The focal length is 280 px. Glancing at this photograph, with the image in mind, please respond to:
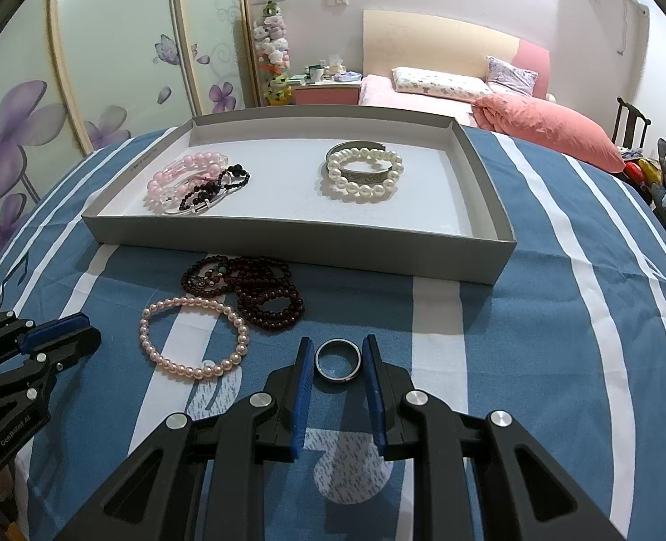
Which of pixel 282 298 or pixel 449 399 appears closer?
pixel 449 399

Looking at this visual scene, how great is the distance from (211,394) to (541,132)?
122.0 centimetres

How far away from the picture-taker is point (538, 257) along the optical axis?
159mm

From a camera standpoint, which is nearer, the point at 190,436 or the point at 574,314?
the point at 190,436

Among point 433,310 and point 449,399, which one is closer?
point 449,399

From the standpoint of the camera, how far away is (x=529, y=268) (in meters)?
0.153

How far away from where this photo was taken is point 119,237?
0.176 metres

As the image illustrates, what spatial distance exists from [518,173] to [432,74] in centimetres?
174.7

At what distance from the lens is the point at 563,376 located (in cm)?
10.5

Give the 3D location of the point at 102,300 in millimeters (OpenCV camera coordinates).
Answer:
(-167, 21, 151)

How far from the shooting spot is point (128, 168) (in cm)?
21.6

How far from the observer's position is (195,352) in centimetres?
12.8

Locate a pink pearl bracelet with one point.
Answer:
(194, 335)

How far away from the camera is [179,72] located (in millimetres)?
1040

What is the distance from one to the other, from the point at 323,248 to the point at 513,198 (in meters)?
0.182

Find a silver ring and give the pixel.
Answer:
[338,360]

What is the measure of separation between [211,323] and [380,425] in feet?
0.349

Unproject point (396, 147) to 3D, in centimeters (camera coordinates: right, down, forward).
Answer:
(6.4, -12.4, 25.9)

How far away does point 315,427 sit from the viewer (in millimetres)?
105
